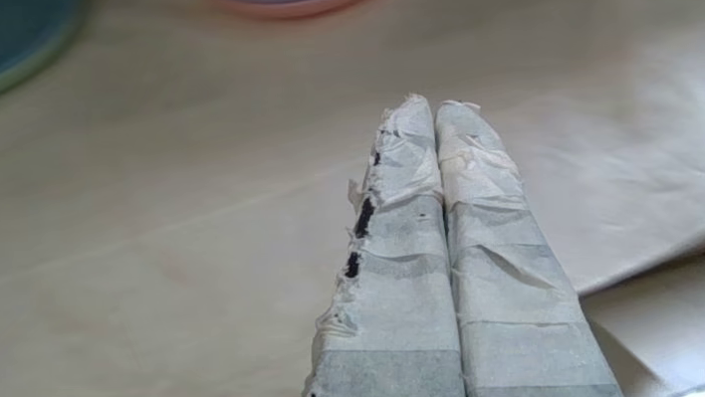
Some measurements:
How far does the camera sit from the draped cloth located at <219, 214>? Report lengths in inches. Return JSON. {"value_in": 18.0}
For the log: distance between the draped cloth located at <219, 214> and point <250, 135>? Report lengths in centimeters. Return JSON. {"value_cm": 6.0}
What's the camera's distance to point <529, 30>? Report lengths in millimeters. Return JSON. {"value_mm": 486}
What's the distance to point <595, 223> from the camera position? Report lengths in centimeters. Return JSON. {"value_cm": 51.0}
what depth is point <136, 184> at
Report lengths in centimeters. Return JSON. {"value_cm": 45.9}
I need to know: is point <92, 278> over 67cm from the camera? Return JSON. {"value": false}
